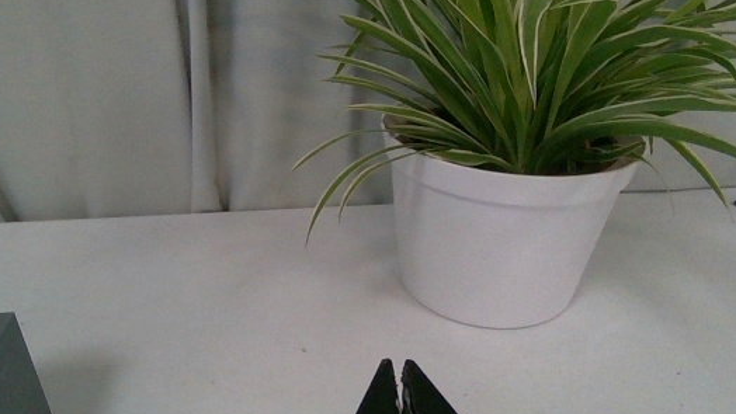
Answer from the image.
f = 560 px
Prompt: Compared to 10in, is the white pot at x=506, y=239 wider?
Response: No

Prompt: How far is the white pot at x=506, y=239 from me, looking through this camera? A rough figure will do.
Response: Roughly 35cm

